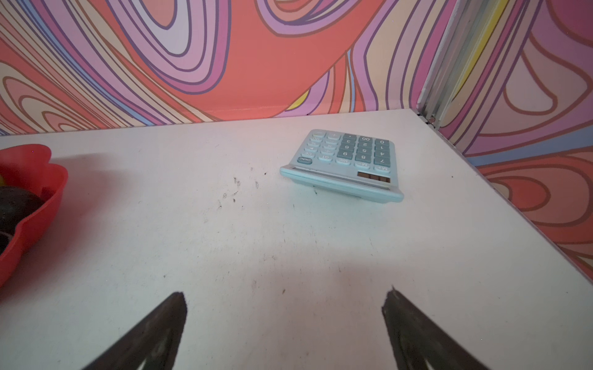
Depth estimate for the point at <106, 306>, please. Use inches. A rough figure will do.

roughly 7 inches

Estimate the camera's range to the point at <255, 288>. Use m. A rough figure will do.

roughly 0.18 meters

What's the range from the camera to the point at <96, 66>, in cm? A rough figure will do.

roughly 35 centimeters

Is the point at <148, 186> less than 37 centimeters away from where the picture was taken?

yes

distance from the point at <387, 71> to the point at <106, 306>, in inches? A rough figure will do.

roughly 19 inches

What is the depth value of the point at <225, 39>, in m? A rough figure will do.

roughly 0.34 meters

